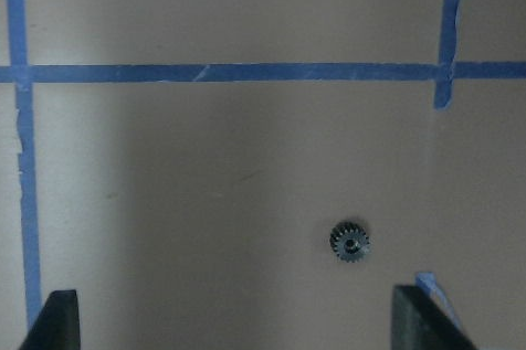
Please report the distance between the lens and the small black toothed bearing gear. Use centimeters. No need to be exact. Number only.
31
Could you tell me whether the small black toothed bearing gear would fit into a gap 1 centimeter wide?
no
